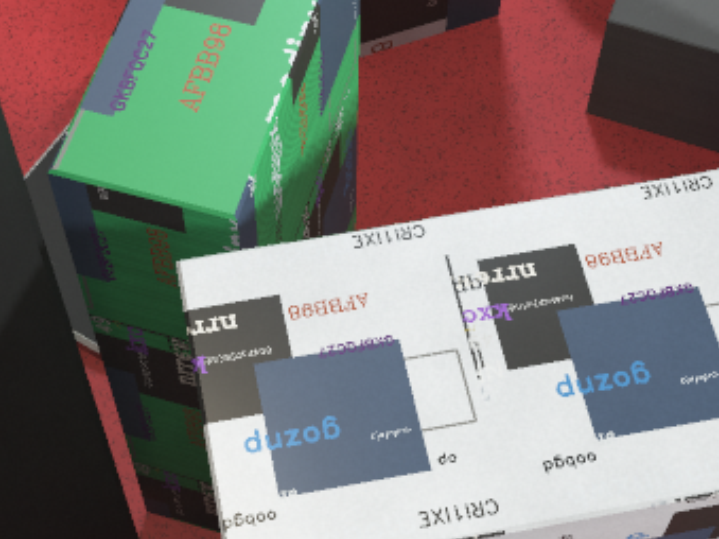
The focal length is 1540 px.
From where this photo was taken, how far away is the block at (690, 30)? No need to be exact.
50 centimeters
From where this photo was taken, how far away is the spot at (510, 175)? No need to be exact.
53 centimeters
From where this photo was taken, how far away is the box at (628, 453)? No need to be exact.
26 centimeters
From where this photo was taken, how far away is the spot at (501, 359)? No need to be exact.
27 centimeters
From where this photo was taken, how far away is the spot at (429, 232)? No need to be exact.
29 centimeters
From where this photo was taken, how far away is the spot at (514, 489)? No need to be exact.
26 centimeters
